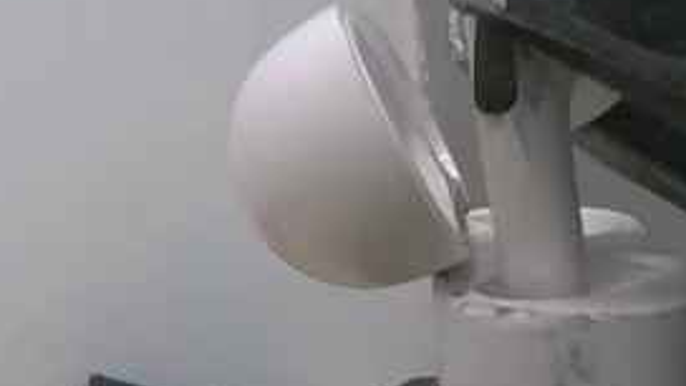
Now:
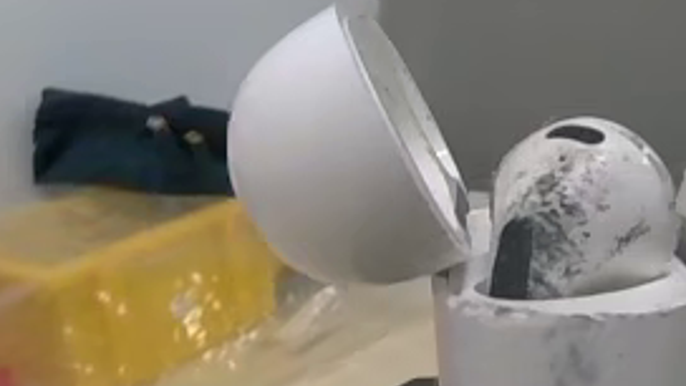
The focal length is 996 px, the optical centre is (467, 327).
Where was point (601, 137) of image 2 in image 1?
moved
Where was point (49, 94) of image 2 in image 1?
[95, 381]
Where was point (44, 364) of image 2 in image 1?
out of view
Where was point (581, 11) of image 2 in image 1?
hidden
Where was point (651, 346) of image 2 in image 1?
moved
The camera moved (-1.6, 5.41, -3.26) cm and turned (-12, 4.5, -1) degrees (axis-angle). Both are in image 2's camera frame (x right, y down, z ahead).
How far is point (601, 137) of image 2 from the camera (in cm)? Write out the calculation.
Match in image 1: it moved, so can't triangulate
Depth by eye ≈ 7.6 cm
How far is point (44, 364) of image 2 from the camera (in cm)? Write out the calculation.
Match in image 1: out of view, so can't triangulate
Depth by eye ≈ 46.8 cm
